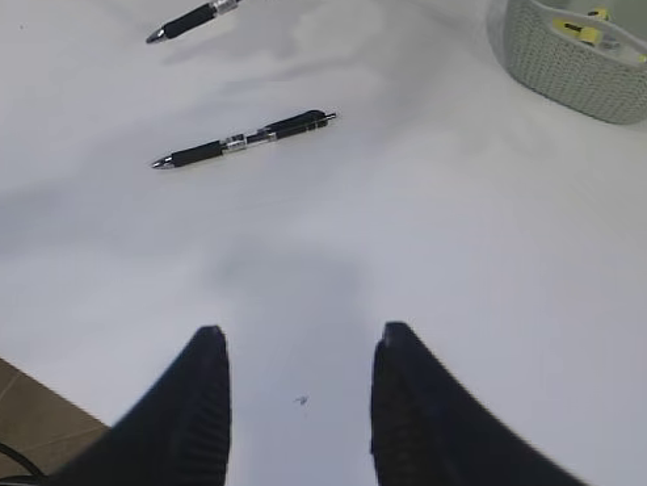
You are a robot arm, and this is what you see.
Give the depth of the spot at pixel (419,469) relative to the camera.
Answer: Close to 87 mm.
Say the depth of the spot at pixel (566,198).
Answer: It's about 477 mm away.
Is the camera closer to the spot at pixel (211,398) than to the spot at pixel (110,201)?
Answer: yes
